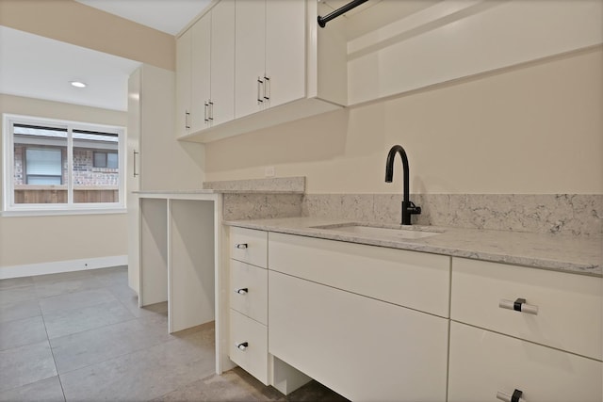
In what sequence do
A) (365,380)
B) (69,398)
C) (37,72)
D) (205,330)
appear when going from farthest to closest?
(37,72) → (205,330) → (69,398) → (365,380)

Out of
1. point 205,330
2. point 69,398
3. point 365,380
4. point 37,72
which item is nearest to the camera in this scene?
point 365,380

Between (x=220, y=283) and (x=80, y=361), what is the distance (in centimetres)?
96

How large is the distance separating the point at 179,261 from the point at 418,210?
1.64m

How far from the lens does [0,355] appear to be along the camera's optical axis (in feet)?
5.91

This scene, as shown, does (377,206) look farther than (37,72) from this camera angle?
No

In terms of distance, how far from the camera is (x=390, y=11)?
63.3 inches

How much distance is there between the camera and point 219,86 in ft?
7.66

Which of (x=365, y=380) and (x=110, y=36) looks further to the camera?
(x=110, y=36)

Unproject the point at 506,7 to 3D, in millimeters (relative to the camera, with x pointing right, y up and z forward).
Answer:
(840, 795, 1244)

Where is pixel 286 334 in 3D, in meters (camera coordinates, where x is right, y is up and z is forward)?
(-0.06, -0.58, 1.32)

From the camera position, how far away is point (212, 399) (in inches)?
56.4

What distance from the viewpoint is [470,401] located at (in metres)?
0.81

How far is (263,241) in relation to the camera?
4.73 ft

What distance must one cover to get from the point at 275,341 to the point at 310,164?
114 cm

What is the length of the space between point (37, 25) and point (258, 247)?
2.41 meters

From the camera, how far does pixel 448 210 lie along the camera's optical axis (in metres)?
1.43

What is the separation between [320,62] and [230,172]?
1.48 metres

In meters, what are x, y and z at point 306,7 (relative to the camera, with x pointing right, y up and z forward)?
(0.03, 1.04, 1.63)

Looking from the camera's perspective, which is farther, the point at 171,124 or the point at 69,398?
the point at 171,124

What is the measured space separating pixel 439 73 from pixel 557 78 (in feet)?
1.47

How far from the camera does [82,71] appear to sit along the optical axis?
9.28 feet

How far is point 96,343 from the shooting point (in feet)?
6.45
